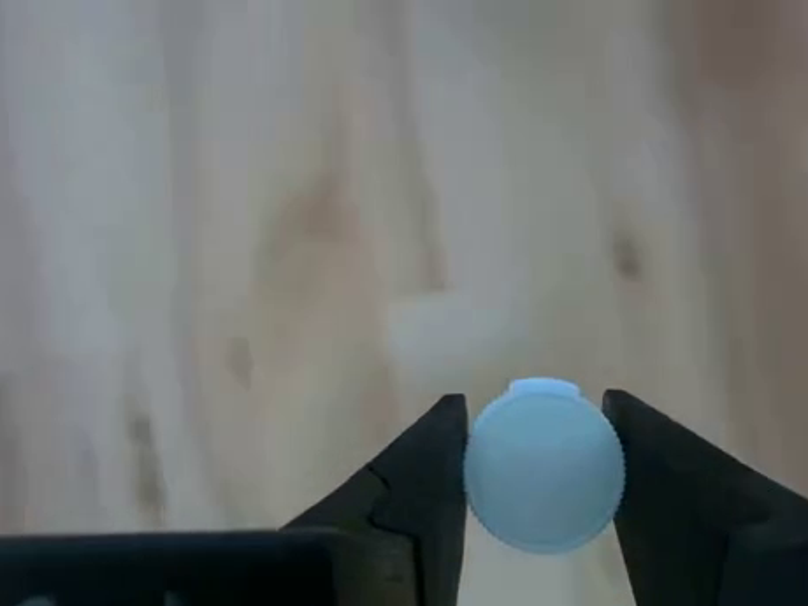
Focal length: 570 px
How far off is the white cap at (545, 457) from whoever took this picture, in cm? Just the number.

9.0

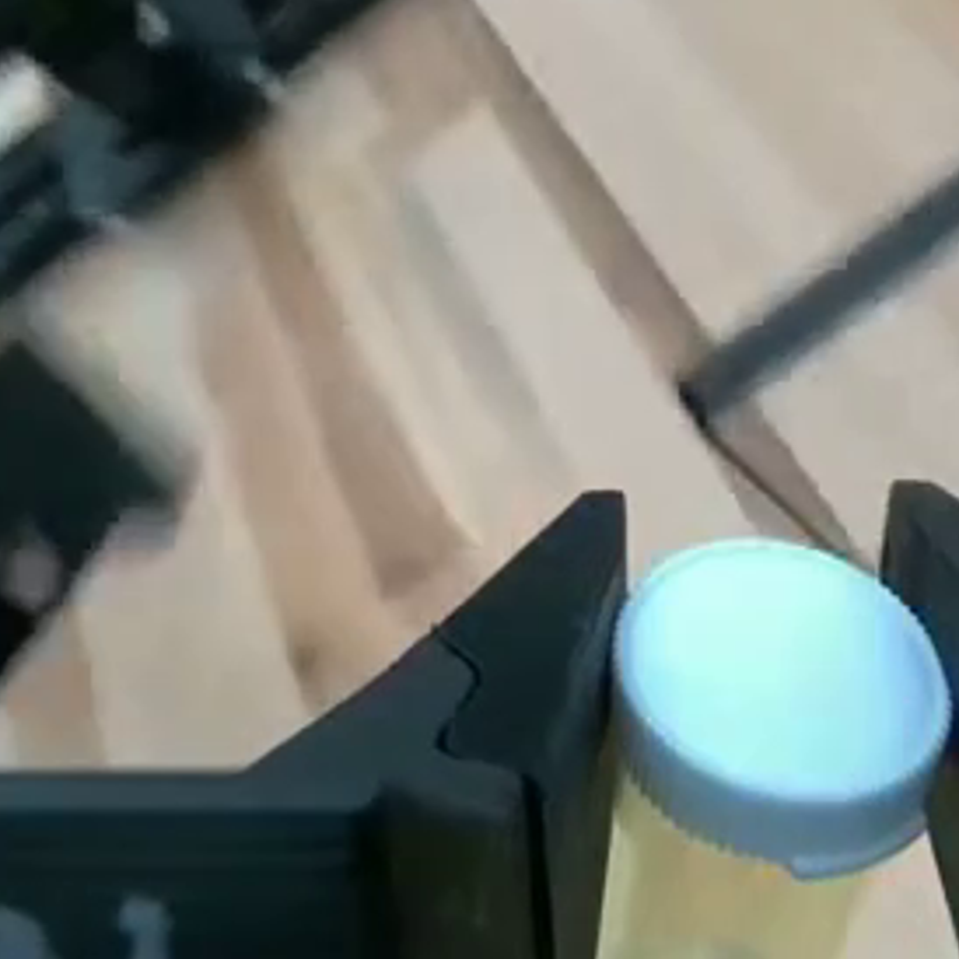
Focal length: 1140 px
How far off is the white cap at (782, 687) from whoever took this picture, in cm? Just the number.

8.2

